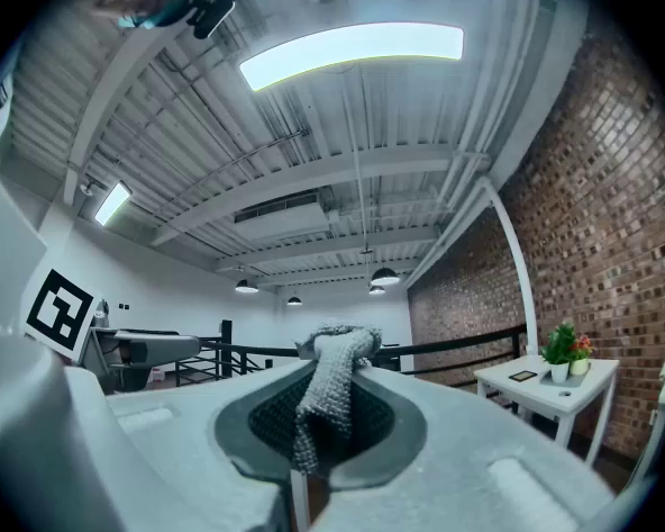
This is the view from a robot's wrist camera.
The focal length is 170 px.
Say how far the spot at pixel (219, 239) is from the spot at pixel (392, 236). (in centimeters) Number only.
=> 376.8
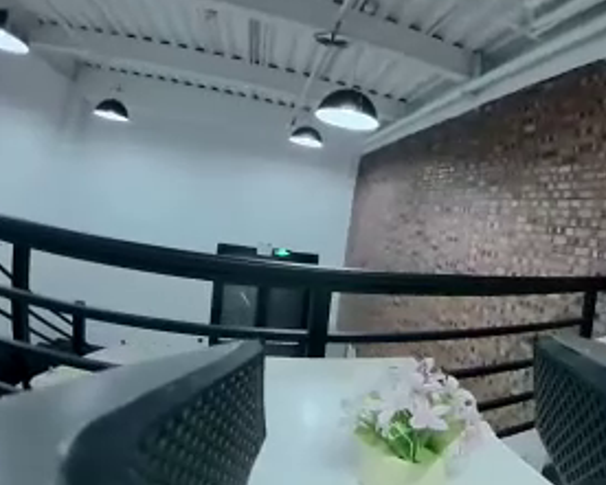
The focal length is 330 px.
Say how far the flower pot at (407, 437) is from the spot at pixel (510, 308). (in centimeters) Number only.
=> 227.3
